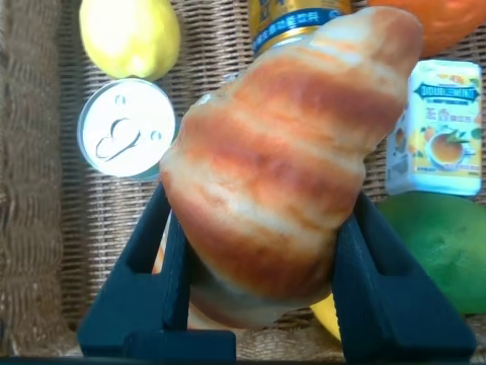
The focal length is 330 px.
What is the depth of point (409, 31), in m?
0.09
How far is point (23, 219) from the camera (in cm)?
20.6
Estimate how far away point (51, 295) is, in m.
0.22
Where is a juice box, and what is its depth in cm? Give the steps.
Location: (435, 128)
Edge pixels: (433, 192), (436, 60)
Apparent size = sqrt((436 - 433)^2 + (192 - 60)^2) = 132 px
Actual size ≈ 8.0 cm
Distance from the camera = focal length * actual size / apparent size = 330 * 8.0 / 132 = 20.0 cm
